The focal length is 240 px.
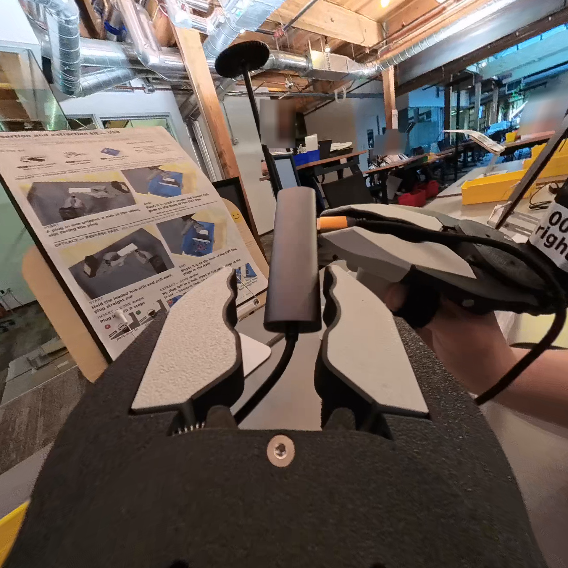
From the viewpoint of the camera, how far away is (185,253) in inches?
16.50

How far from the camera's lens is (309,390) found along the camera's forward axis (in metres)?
0.410

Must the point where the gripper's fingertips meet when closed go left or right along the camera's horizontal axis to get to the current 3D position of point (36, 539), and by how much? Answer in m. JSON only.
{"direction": "left", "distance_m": 0.041}

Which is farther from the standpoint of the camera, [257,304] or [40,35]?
[40,35]

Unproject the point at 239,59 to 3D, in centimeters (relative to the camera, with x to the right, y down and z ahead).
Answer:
(-31.3, -156.9, 166.6)

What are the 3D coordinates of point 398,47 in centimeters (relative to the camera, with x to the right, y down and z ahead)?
(217.5, -448.7, 452.1)

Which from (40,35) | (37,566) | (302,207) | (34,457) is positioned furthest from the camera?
(40,35)

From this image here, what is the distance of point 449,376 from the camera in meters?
0.070

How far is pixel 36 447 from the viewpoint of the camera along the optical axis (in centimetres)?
142.7

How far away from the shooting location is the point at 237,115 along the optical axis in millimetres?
4986

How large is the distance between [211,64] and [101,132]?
358.7cm

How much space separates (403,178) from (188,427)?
565.9 cm

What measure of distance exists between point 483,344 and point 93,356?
0.435 metres

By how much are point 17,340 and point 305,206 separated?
5.046 metres

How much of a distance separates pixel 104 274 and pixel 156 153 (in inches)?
10.63

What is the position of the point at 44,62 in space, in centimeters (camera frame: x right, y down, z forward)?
(-227.6, -210.8, 226.8)

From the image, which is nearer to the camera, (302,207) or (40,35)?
(302,207)

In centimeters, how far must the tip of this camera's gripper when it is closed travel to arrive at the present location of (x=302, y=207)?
4.8

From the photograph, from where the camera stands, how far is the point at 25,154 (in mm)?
367

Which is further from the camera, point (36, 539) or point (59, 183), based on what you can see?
point (59, 183)

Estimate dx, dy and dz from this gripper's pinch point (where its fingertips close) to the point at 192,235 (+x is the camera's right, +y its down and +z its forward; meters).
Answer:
(-0.165, -0.079, 0.289)

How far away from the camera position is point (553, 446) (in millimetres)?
263

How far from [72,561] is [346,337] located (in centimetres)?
7.5

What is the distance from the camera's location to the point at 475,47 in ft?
14.171

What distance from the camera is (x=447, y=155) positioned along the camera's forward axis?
4.945m

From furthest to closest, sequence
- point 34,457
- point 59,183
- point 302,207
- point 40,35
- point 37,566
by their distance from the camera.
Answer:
point 40,35 → point 34,457 → point 59,183 → point 302,207 → point 37,566

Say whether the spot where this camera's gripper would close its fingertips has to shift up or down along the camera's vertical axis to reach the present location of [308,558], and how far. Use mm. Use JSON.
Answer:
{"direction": "down", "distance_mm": 51}
